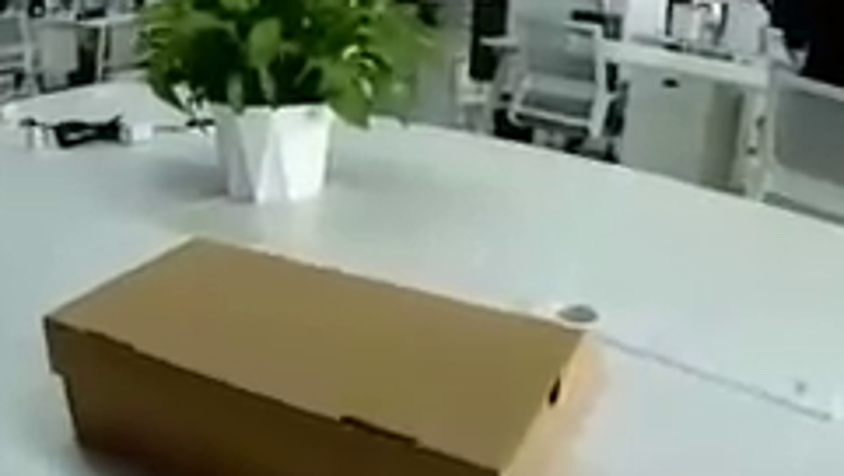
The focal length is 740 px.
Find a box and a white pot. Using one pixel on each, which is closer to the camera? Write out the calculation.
Box: at (369, 418), depth ≈ 34.2 cm
White pot: at (267, 148), depth ≈ 87.6 cm
Comparison: 34.2 < 87.6
Closer to the camera: box
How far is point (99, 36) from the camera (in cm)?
535.4
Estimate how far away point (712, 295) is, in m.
0.715
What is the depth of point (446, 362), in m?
0.391
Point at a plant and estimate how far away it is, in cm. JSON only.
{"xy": [274, 33], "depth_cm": 76.4}
